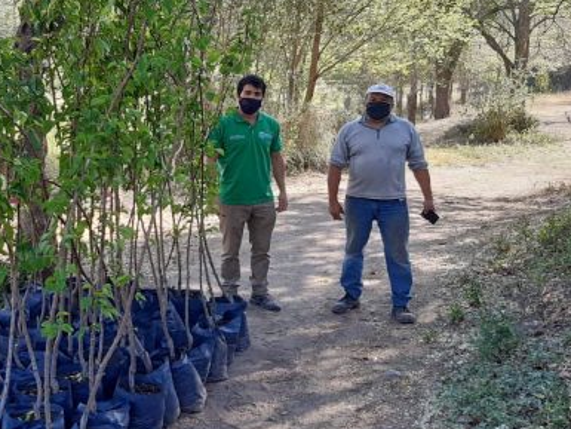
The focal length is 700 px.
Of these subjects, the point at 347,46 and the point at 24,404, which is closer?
the point at 24,404

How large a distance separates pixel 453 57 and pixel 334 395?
69.5 feet

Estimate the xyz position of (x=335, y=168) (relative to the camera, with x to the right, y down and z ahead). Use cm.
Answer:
(35, -33, 503)

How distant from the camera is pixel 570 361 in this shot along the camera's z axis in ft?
13.1

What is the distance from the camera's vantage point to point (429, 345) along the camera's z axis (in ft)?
15.5

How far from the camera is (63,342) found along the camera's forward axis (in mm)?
3950

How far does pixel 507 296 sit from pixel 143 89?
3.42m

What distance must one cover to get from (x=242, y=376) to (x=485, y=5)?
22988mm

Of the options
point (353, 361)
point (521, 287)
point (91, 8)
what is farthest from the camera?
point (521, 287)

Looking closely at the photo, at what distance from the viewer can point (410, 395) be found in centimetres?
404

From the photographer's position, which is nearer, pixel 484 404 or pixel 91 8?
pixel 91 8

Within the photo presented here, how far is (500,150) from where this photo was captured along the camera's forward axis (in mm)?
15871

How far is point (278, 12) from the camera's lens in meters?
12.1

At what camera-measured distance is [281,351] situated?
4.65 m

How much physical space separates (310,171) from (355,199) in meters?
8.07

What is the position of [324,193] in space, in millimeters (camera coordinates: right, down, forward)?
(581, -327, 10989)

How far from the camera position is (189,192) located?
4.15 m

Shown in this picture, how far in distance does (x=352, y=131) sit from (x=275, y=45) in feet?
26.8

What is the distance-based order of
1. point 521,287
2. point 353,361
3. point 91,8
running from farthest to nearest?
point 521,287
point 353,361
point 91,8

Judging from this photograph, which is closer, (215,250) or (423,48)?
(215,250)

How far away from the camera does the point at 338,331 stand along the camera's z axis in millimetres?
5019

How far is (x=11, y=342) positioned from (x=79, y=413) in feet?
1.48

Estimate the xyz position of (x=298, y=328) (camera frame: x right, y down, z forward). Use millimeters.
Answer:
(86, 809, 5059)
